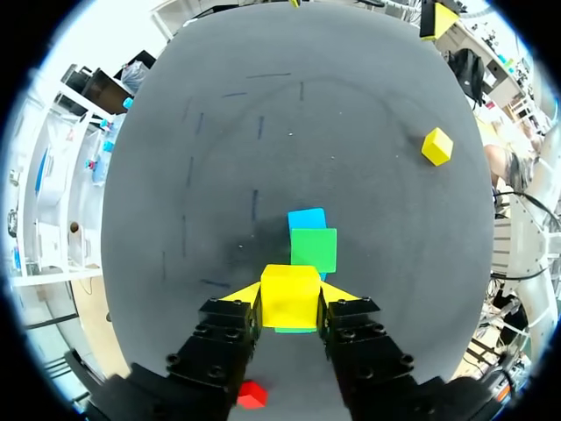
Question: Do you think the spot at pixel <346, 303> or the spot at pixel <304, 111> is closer to the camera?
Answer: the spot at pixel <346, 303>

Question: The yellow cube near <291, 289> vs the spot at pixel <349, 96>: is the first one farther from the camera?
Answer: no

Question: As seen in the photo, which lies farther from the camera: the green cubes near <315, 249> or the spot at pixel <257, 210>?
Answer: the spot at pixel <257, 210>

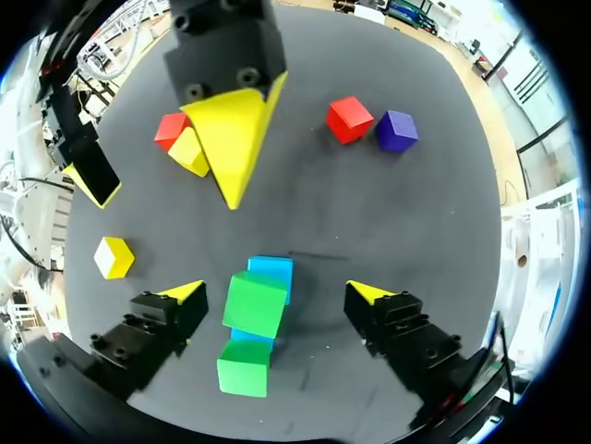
Question: Do you think the spot at pixel <352, 147> or the blue cube near <275, 272> is closer to the camera?
Answer: the blue cube near <275, 272>

Question: The purple cube near <398, 130> vs the spot at pixel <409, 84>: is the first one farther from the camera?
Answer: no

